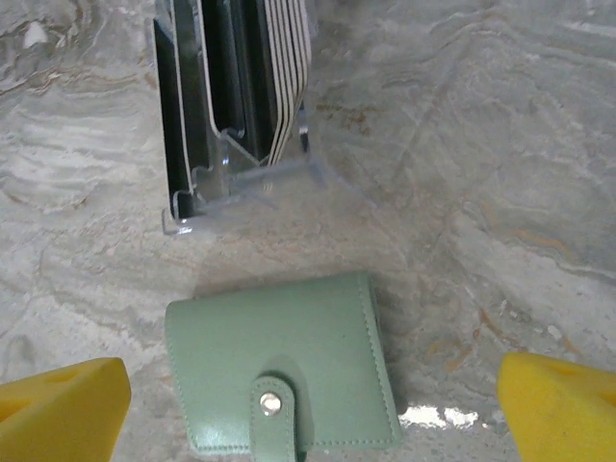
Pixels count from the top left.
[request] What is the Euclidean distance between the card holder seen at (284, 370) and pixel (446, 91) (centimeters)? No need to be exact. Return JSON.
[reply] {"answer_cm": 14}
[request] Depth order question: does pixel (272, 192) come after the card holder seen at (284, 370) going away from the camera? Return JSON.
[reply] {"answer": true}
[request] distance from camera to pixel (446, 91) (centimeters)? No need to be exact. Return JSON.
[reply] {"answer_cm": 17}
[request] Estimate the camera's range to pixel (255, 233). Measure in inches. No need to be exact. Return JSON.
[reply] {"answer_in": 8}
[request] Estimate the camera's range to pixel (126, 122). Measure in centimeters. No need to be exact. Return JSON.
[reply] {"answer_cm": 23}
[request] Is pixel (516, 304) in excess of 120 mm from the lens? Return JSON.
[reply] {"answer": true}
